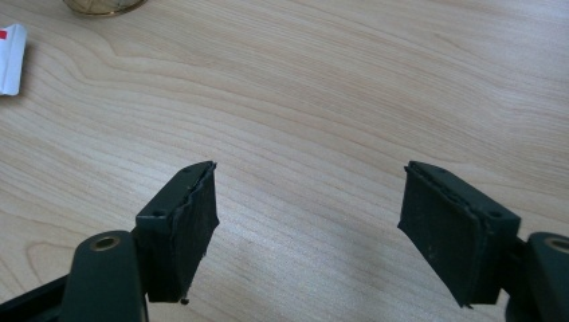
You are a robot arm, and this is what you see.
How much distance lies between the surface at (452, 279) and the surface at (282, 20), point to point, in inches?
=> 7.6 in
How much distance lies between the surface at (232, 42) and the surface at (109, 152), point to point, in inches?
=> 4.2 in
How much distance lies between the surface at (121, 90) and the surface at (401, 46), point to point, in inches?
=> 7.2 in
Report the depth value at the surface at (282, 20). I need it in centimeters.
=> 21.0 cm
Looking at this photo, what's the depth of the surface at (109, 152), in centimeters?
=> 15.7 cm
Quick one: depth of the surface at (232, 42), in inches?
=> 7.8 in
